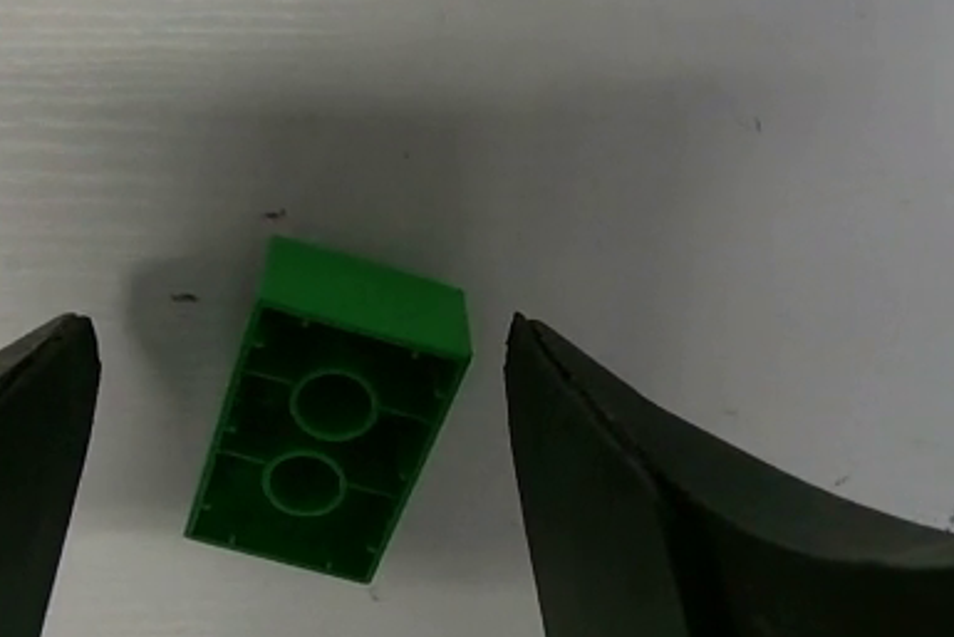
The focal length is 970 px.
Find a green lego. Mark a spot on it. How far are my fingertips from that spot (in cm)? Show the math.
Where the fingertips would meet: at (299, 341), depth ≈ 14.9 cm
Green lego: at (358, 343), depth ≈ 14.4 cm
Ahead = object depth - fingertip depth = 14.4 - 14.9 = -0.5 cm
Right of the fingertips ≈ 0.9 cm
Down from the fingertips ≈ 0.0 cm
Distance = √(ahead² + right² + down²) = √((-0.5)² + 0.9² + 0.0²) = 1.0 cm
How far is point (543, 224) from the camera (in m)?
0.153
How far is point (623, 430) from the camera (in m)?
0.100
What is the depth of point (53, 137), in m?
0.150
